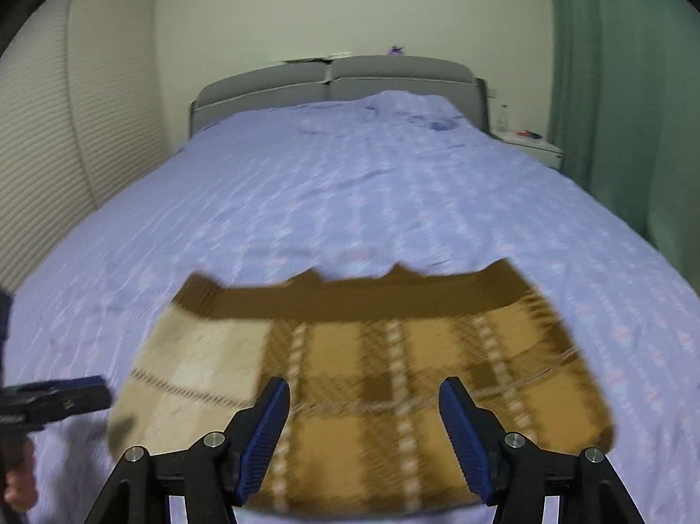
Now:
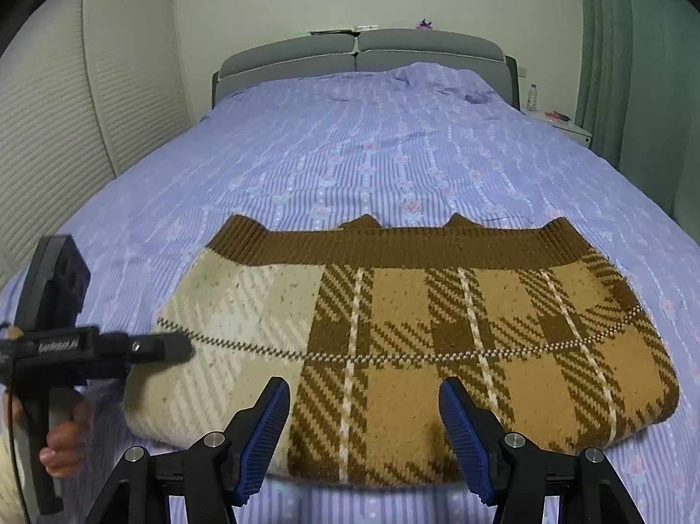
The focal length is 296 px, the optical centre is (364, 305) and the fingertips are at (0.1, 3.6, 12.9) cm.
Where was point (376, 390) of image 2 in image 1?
[309, 435]
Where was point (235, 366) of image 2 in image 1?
[194, 414]
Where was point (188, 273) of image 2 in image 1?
[158, 326]
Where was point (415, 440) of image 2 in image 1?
[340, 480]
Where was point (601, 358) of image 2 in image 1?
[528, 402]
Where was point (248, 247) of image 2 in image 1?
[207, 302]
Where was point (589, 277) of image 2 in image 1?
[524, 320]
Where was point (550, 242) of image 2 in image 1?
[486, 286]
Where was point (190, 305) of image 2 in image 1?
[159, 356]
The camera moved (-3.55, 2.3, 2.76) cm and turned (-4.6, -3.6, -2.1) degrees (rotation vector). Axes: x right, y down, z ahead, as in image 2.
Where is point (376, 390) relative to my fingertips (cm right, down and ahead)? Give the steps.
Match in image 1: (309, 435)
Lens distortion: too large to triangulate
Depth ≈ 16.8 cm
Right of the camera ≈ 0.7 cm
Down from the camera ≈ 5.0 cm
Offset = (right, down, depth) - fingertips = (0.7, 5.0, 16.8) - (0.1, 3.6, 12.9) = (0.6, 1.4, 3.9) cm
Between the fingers? no
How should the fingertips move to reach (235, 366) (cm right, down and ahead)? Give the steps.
Match in image 1: (194, 414)
Lens distortion: too large to triangulate
Depth ≈ 17.5 cm
Right of the camera ≈ -8.3 cm
Down from the camera ≈ 4.0 cm
Offset = (right, down, depth) - fingertips = (-8.3, 4.0, 17.5) - (0.1, 3.6, 12.9) = (-8.4, 0.4, 4.6) cm
Between the fingers? no
